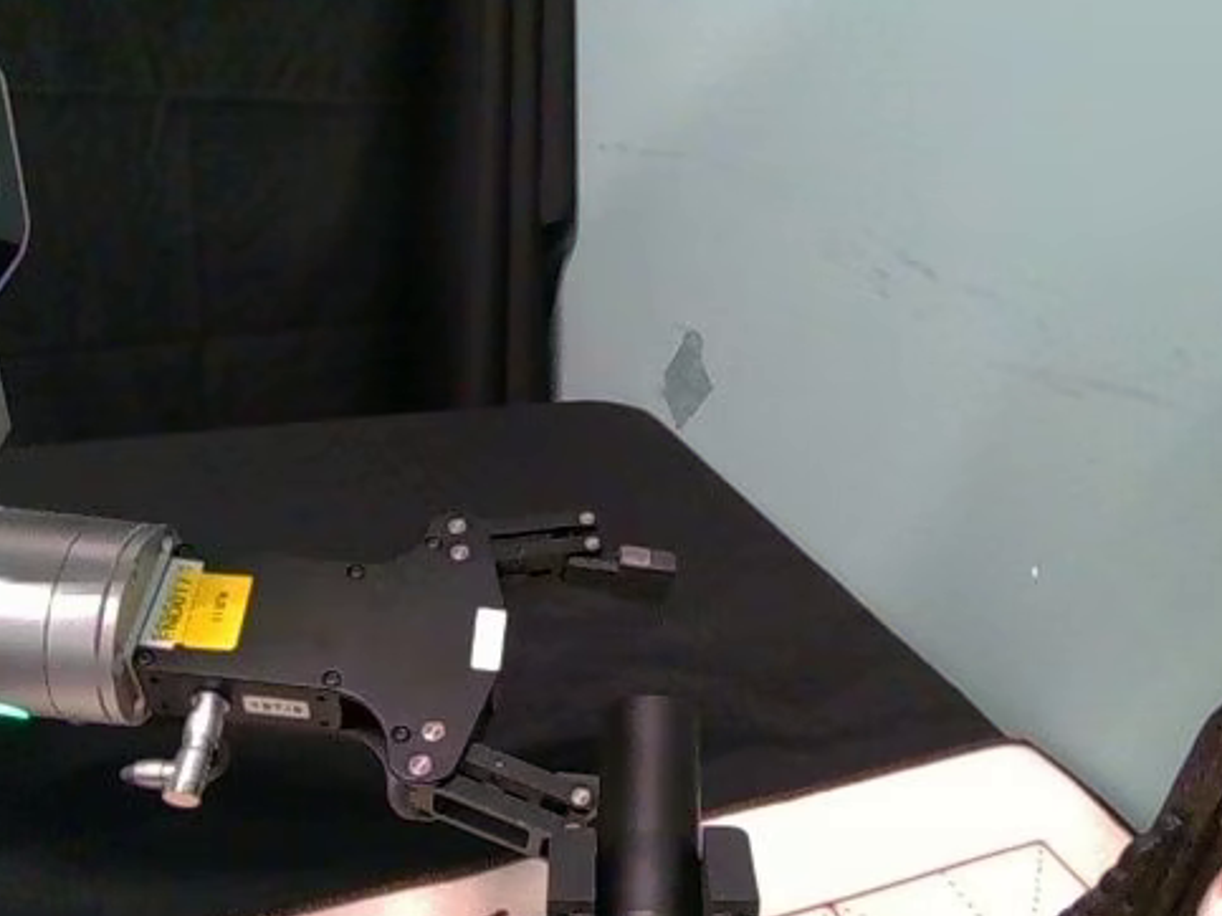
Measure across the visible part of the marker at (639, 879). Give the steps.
Actual span ≈ 1.7 cm
Endpoints: (598, 879), (702, 879)
Span in pixels = 702 − 598 = 104 px
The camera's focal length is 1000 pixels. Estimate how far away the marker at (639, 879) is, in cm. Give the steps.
Depth = focal length × actual span / span in pixels = 1000 × 1.7 / 104 = 16.3 cm
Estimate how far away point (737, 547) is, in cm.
57.7
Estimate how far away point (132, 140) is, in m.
0.835
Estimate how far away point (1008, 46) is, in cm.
42.0
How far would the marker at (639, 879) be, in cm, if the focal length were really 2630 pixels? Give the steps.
Depth = focal length × actual span / span in pixels = 2630 × 1.7 / 104 = 43.0 cm
